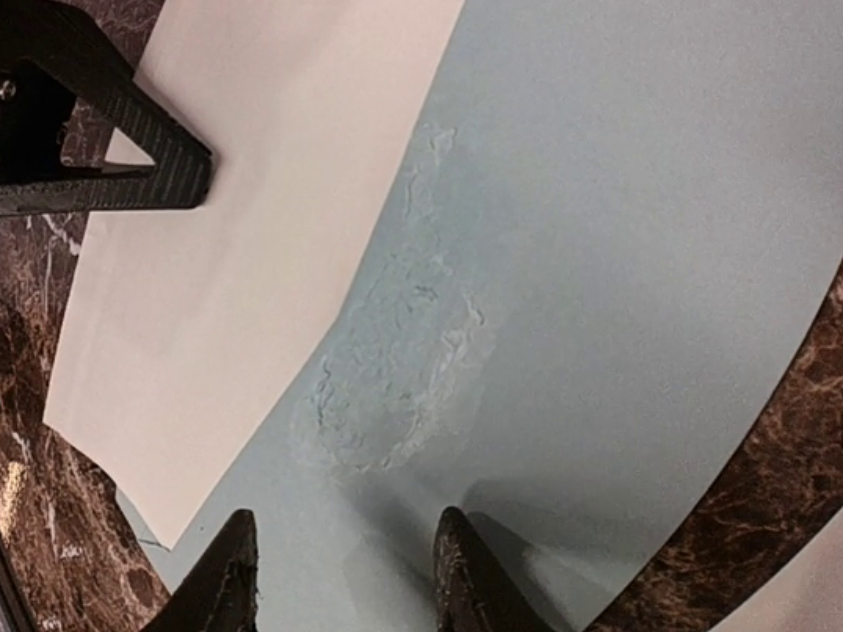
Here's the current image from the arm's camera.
TCP correction for the sheet near (298, 43): 1.3 cm to the left / 8.1 cm up
forward fingertip travel left to the sheet near (298, 43): 8.1 cm
